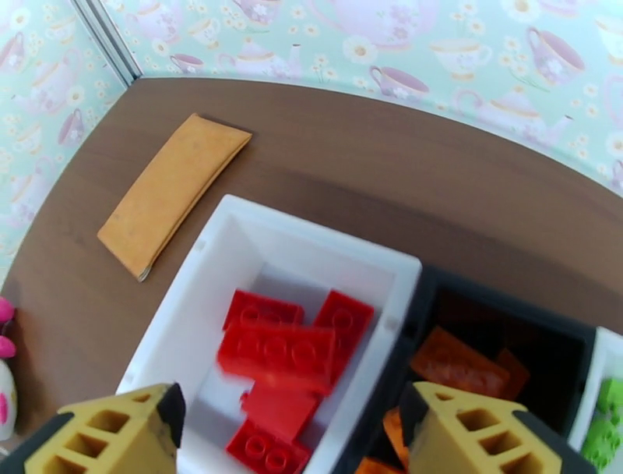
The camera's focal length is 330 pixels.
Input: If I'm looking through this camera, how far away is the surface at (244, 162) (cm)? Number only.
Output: 30.6
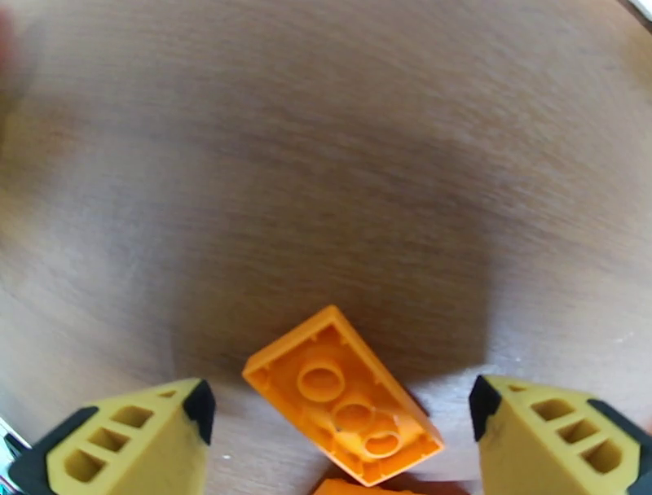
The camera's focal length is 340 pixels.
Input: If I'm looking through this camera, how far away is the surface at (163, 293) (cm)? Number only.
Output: 9.6
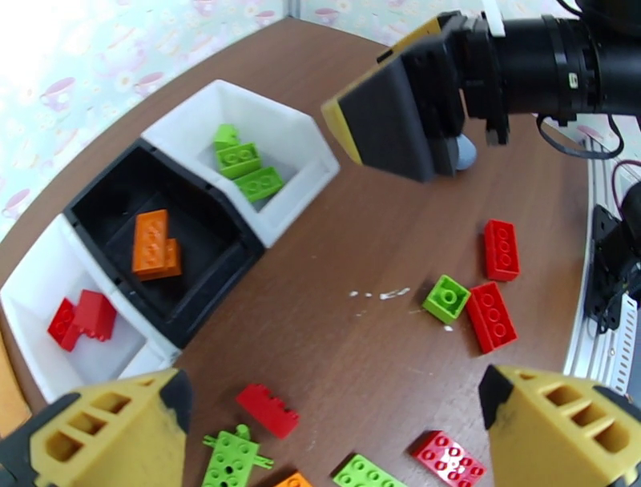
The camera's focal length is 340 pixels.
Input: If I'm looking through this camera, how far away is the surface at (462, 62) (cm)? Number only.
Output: 12.6
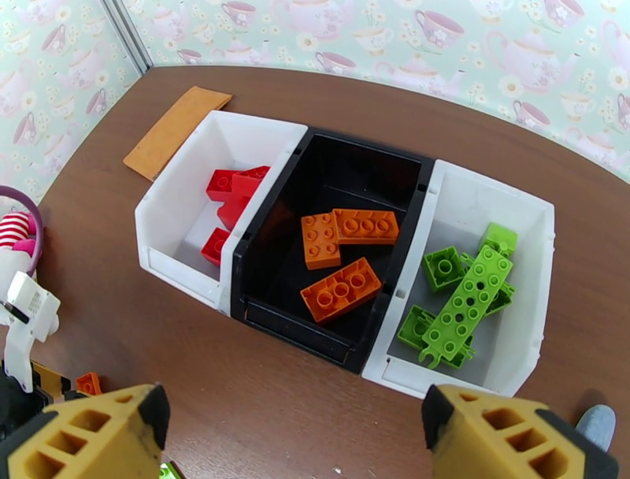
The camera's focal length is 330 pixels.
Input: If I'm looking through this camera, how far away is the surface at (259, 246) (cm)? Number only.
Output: 26.4
